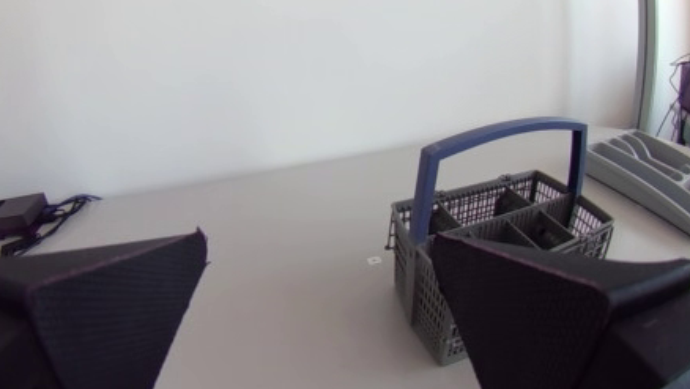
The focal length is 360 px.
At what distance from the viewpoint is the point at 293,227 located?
584mm

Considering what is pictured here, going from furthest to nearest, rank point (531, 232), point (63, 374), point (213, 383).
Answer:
point (531, 232), point (213, 383), point (63, 374)

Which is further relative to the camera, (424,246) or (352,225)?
(352,225)

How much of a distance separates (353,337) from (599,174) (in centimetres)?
59.3

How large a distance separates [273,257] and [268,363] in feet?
0.625

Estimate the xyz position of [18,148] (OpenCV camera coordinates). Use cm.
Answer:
(-78.7, -8.0, 59.0)

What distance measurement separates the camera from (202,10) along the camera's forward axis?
2.004ft

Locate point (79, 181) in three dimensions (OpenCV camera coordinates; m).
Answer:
(-0.626, -0.010, 0.679)

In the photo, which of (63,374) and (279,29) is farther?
(279,29)

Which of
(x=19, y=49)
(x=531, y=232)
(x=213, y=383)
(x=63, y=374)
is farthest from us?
(x=19, y=49)

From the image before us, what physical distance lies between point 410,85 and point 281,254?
0.519 m

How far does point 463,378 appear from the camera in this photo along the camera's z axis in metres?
0.309

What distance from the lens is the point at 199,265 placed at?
3.77 inches

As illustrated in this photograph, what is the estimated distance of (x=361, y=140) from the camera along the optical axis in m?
0.838

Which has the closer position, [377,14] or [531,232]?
[531,232]

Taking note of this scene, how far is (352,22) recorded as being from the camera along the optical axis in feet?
2.333

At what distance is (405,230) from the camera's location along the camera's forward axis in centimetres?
35.6

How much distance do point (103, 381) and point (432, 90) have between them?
0.875 m

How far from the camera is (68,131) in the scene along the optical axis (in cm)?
62.3

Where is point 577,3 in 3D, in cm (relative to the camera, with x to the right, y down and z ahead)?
(76.4, -57.2, 84.5)

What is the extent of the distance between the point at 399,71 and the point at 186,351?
71.0cm

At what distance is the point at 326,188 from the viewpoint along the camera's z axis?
2.292ft

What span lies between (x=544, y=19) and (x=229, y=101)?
90.2 centimetres
